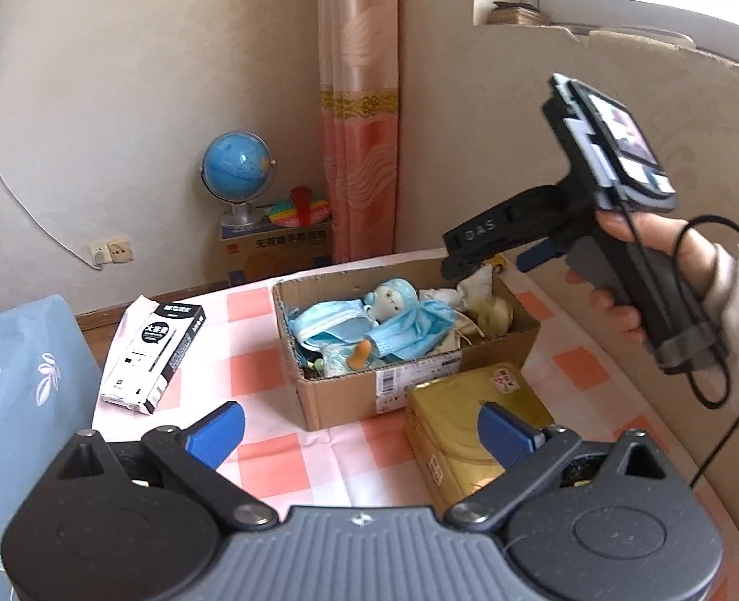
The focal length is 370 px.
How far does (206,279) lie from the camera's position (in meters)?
1.277

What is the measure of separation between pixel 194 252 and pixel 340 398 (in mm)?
1132

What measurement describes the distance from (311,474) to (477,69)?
0.609 m

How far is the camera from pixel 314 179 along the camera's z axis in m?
1.221

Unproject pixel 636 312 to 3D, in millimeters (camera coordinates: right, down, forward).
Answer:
(162, 5, 181)

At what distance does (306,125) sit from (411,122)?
19.22 inches

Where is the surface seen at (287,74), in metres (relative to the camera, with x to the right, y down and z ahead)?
(-0.254, -0.718, 0.987)

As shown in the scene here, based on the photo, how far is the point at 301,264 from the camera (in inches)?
43.55

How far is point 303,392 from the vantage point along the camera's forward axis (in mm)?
266

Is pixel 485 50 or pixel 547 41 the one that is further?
pixel 485 50

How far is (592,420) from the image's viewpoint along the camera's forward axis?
302mm

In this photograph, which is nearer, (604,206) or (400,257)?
(604,206)

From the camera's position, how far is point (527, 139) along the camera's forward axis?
0.448 m

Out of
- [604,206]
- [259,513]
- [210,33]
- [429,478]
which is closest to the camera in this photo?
[259,513]

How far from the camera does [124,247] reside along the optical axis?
1.091 metres

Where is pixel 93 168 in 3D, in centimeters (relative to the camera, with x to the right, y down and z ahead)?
(-89.5, -44.6, 89.8)

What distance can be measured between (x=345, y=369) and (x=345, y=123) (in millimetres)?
636

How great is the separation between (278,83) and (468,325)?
3.377ft

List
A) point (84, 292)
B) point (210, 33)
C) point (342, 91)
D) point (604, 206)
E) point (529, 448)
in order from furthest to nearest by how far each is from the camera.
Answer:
point (84, 292) → point (210, 33) → point (342, 91) → point (604, 206) → point (529, 448)

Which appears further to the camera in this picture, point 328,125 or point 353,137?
point 328,125

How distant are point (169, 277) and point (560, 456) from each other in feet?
4.563

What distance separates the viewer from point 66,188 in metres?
0.884

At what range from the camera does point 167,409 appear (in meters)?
0.316
